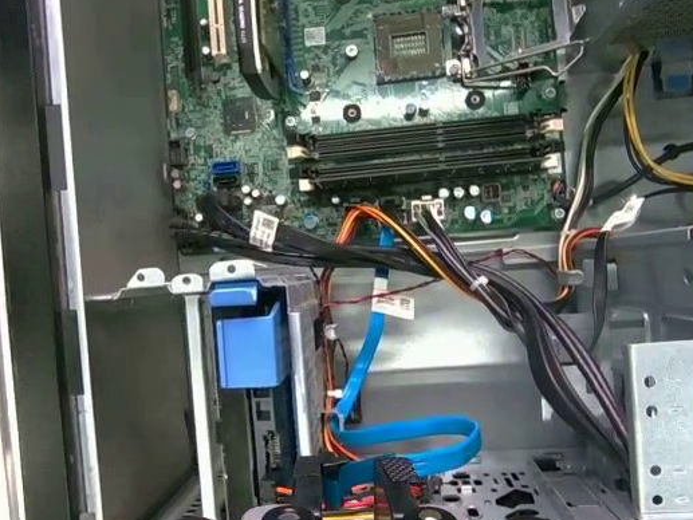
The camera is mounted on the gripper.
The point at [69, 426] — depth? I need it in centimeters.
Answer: Roughly 18.8 centimeters.
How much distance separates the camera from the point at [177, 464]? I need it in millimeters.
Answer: Roughly 315 millimeters.
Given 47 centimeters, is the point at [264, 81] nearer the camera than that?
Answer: Yes.
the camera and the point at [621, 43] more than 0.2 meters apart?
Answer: Yes.
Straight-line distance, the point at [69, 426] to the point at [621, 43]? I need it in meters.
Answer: About 0.327 meters.
